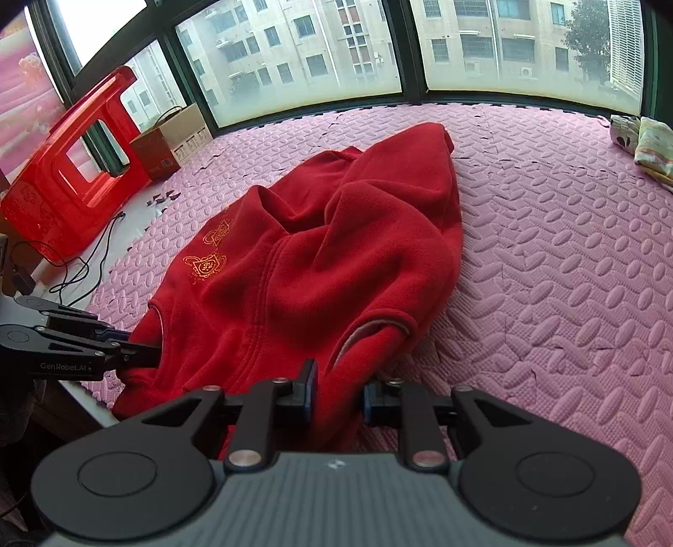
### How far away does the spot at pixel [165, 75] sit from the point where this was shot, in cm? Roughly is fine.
67

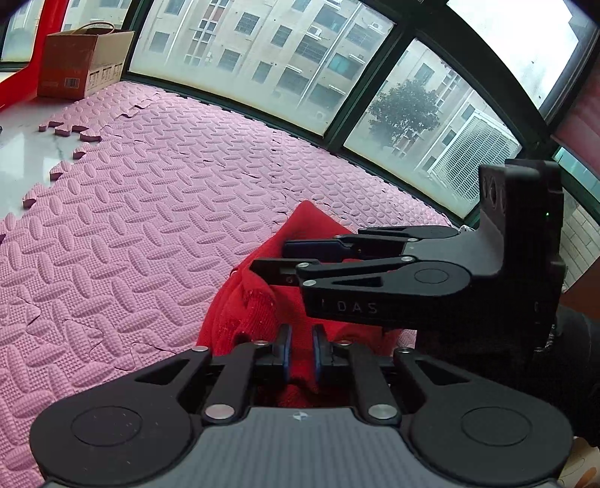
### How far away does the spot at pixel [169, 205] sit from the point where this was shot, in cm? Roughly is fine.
27

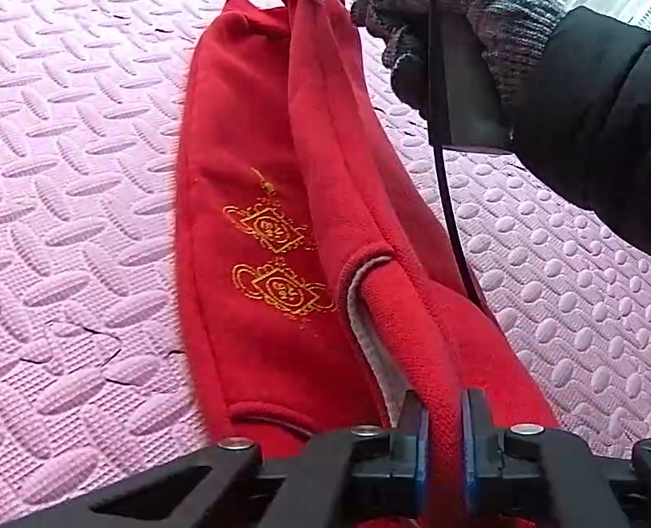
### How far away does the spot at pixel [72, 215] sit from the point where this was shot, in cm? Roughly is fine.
28

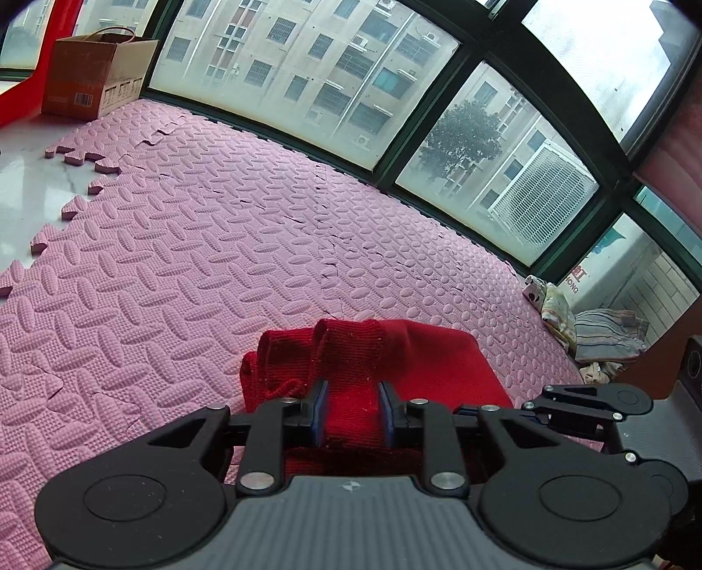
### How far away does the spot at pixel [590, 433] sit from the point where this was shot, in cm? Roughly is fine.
15

